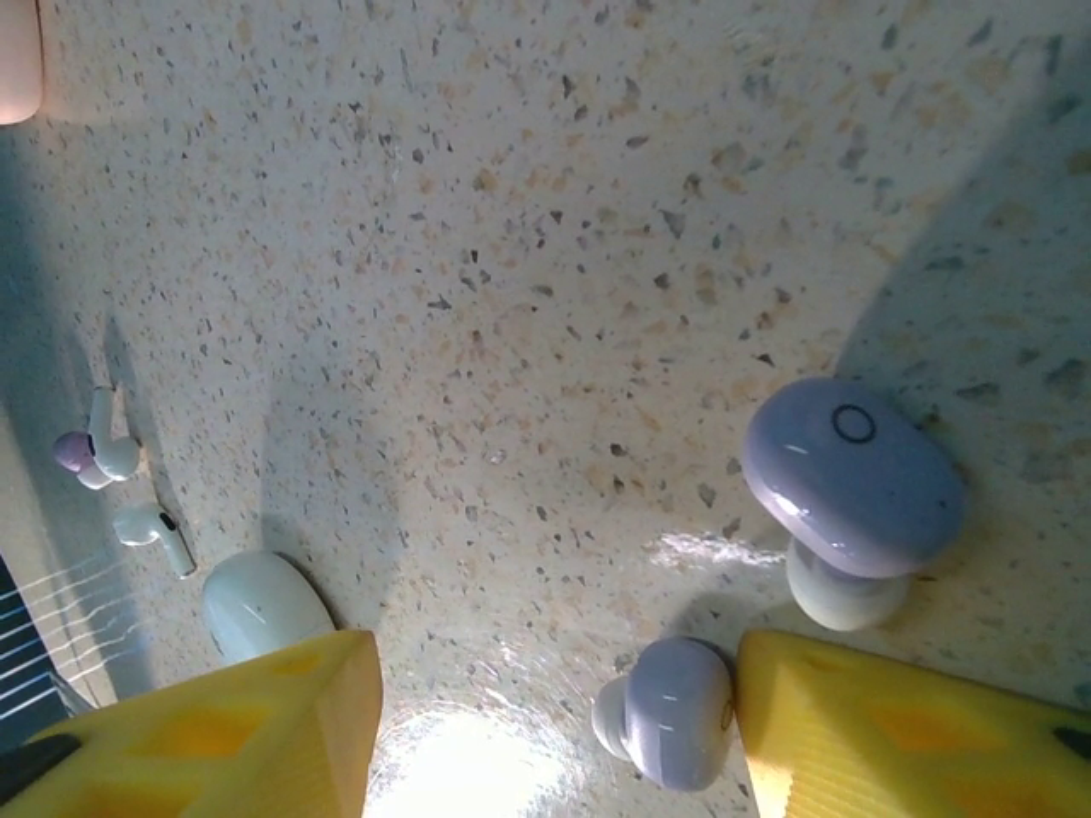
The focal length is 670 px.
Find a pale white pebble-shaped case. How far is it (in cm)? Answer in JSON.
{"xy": [265, 605], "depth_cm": 16.6}
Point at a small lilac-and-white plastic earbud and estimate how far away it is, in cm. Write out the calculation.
Location: (670, 711)
Opposite edges: (638, 770), (708, 643)
Span in pixels = √((708 - 638)² + (770 - 643)²) = 145 px
True span ≈ 2.1 cm
Distance = focal length × true span / span in pixels = 670 × 2.1 / 145 = 9.7 cm
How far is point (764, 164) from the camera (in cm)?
6.9
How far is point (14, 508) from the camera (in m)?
0.474
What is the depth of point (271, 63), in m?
0.116
